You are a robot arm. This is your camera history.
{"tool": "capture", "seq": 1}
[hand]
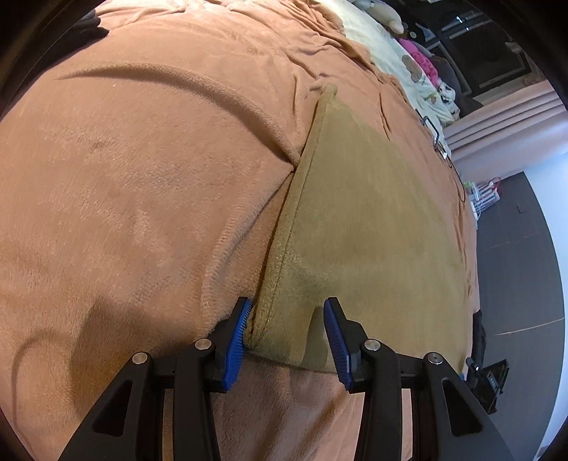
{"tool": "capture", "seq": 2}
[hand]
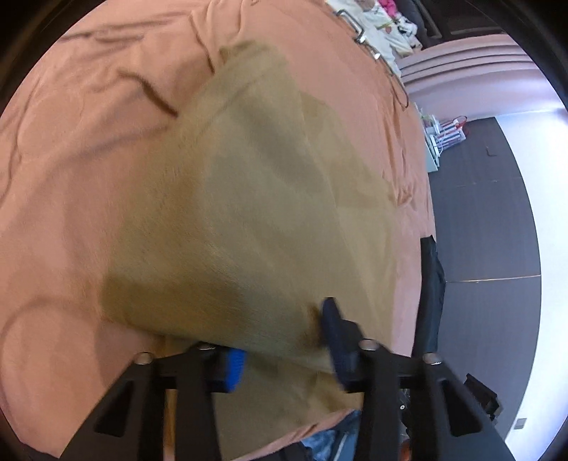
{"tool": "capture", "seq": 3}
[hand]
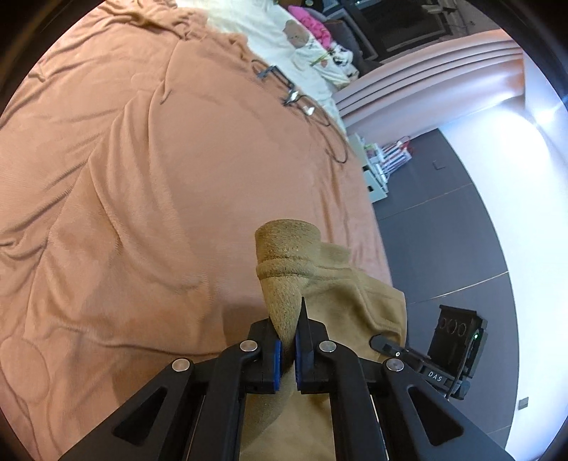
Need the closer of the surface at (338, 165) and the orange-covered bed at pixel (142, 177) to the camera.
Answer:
orange-covered bed at pixel (142, 177)
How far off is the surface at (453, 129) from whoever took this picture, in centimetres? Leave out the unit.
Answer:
126.0
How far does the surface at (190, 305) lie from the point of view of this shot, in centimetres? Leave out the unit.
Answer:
17.0
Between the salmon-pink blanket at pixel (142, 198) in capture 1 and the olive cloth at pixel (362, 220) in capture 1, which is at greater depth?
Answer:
olive cloth
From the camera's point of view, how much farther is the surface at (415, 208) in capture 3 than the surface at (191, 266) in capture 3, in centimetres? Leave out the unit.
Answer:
122.3
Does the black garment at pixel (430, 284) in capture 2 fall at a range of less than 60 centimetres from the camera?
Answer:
yes
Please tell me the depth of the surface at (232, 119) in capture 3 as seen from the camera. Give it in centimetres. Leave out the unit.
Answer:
31.0
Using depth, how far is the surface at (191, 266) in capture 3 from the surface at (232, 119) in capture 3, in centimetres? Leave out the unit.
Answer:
26.2
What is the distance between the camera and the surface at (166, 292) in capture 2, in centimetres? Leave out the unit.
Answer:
8.4
